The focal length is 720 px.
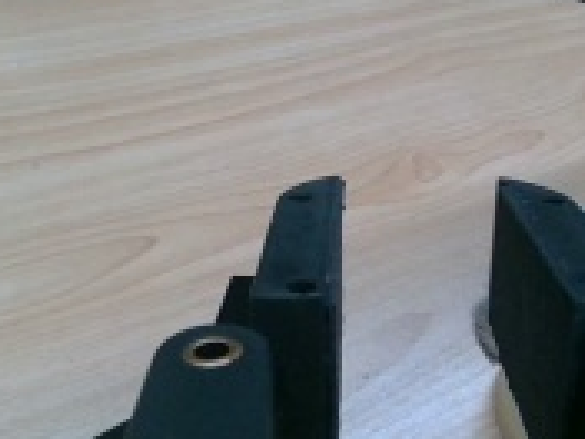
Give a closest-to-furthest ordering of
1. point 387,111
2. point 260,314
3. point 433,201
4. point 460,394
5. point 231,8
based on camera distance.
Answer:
point 260,314, point 460,394, point 433,201, point 387,111, point 231,8

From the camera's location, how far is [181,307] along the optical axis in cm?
22.4

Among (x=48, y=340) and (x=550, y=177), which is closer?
(x=48, y=340)

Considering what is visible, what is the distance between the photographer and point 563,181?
10.79 inches

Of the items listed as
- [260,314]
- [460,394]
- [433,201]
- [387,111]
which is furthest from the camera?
[387,111]

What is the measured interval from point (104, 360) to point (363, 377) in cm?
7.4

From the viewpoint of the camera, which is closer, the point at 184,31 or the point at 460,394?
the point at 460,394

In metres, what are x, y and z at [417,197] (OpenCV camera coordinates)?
(0.046, -0.008, 0.263)

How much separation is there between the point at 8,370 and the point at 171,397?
0.160 meters

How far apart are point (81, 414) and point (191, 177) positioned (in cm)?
9.3

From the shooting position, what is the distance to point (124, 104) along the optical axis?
28.5 cm

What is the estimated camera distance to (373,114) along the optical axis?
0.958 ft

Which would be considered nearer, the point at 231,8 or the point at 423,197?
the point at 423,197

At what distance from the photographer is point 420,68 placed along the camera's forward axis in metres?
0.317

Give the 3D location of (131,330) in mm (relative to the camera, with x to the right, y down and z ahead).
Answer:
(-47, 33, 218)

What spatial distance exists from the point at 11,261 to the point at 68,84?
8.8 centimetres

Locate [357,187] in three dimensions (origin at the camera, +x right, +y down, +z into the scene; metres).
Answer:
(0.024, -0.012, 0.263)

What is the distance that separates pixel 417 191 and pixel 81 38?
0.158m

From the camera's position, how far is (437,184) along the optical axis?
26.8 centimetres

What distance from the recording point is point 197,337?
0.073m

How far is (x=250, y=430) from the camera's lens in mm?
60

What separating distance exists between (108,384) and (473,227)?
0.133 meters

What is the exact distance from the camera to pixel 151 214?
0.249 m
